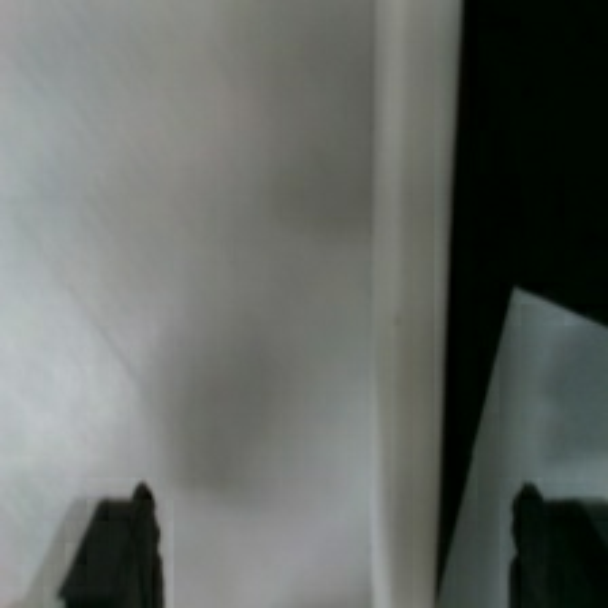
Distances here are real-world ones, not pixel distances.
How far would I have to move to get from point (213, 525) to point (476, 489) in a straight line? 0.063 metres
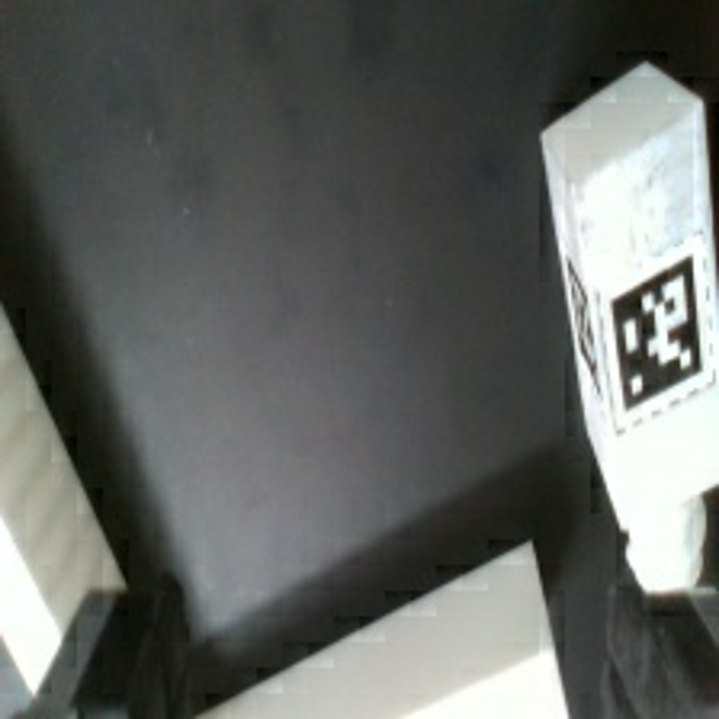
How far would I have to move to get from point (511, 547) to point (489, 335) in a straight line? 0.050 metres
